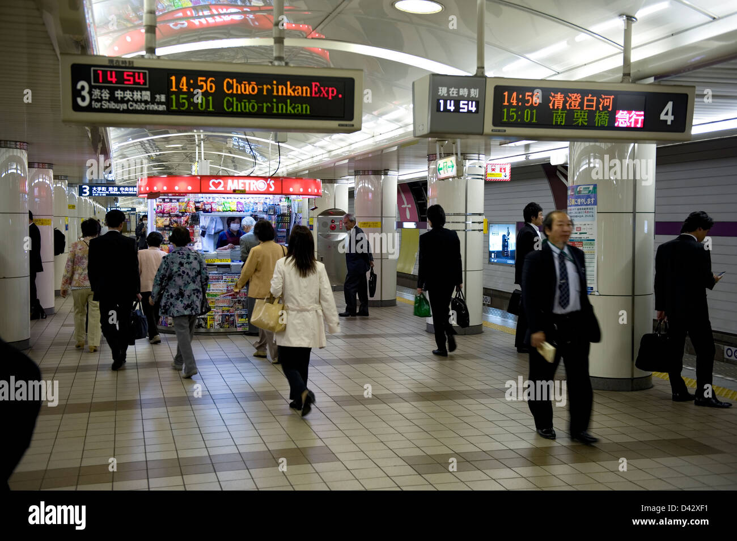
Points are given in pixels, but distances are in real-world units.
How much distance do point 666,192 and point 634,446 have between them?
253 inches

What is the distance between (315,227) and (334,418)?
559 inches

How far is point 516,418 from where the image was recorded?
19.6 feet

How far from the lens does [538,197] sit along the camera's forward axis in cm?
1419

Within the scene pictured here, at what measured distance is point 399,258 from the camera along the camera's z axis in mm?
21406

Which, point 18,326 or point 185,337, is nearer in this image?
point 185,337

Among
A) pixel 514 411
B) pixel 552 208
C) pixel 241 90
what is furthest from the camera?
pixel 552 208

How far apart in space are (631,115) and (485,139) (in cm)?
371

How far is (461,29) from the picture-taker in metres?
7.25

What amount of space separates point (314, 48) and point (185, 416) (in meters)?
4.93

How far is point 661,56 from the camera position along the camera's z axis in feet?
19.0

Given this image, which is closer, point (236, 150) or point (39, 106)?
point (39, 106)

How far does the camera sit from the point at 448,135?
539 cm

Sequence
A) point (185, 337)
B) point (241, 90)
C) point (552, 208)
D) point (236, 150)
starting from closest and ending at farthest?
point (241, 90) → point (185, 337) → point (552, 208) → point (236, 150)

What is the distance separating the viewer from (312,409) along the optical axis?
621 centimetres

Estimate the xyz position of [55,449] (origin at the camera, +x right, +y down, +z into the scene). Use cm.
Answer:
(-233, 134, 500)

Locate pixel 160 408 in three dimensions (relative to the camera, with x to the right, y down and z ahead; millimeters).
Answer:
(-1903, 1264, 6148)

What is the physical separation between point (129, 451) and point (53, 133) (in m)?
6.04

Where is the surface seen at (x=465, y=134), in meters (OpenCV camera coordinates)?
(0.78, -1.09, 5.37)

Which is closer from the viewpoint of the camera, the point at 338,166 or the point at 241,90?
the point at 241,90

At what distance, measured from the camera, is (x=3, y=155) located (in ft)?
30.5

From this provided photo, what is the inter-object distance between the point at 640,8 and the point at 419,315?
13.9ft

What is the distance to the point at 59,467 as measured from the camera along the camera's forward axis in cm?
464
